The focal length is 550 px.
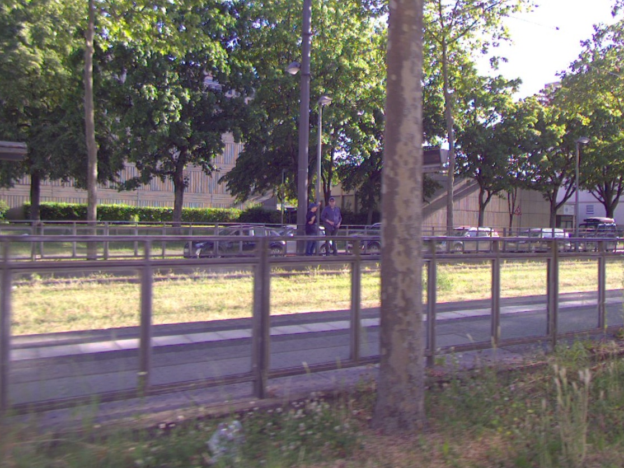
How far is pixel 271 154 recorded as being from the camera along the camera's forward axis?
40207mm

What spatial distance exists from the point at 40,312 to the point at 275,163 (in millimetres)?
36954

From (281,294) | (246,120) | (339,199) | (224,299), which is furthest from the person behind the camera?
(339,199)

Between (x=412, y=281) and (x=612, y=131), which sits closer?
(x=412, y=281)

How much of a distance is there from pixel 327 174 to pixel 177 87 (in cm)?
2534

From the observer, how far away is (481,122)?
4543 cm

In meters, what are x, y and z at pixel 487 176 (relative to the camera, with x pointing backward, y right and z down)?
(-44.44, 14.12, -4.45)

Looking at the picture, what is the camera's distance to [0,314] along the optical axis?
24.6ft

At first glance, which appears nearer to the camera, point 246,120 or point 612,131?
point 246,120

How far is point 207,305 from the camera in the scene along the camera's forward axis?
8394mm

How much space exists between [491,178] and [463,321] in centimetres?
4071

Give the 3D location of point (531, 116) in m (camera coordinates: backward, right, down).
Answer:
(-41.90, 16.75, -8.64)

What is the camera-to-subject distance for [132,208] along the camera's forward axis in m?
47.1

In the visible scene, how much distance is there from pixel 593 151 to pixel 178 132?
3090 cm

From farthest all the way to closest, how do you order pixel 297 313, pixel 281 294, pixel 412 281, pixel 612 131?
1. pixel 612 131
2. pixel 281 294
3. pixel 297 313
4. pixel 412 281

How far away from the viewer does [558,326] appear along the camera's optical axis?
4.45 meters

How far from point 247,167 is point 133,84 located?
16.4 m

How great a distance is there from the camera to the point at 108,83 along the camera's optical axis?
97.8ft

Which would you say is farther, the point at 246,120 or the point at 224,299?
the point at 246,120

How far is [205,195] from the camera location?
52.2 metres

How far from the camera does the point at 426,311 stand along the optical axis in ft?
13.7

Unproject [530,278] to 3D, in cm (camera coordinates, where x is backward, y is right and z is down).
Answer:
(-1333, 524, 102)

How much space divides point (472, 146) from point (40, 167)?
27222 millimetres
